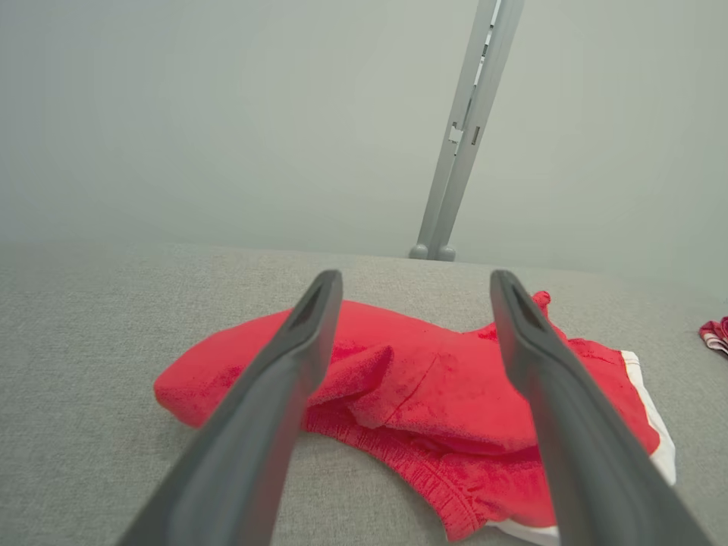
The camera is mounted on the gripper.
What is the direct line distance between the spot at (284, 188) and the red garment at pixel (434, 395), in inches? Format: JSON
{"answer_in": 21.9}

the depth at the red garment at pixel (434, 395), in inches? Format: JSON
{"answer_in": 8.3}

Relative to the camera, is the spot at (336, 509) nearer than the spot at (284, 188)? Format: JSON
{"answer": true}

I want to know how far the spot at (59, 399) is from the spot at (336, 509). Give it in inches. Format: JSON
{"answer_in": 7.3}

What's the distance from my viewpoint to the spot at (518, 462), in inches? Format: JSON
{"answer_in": 8.5}

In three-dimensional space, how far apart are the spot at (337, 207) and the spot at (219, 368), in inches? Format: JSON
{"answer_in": 21.4}

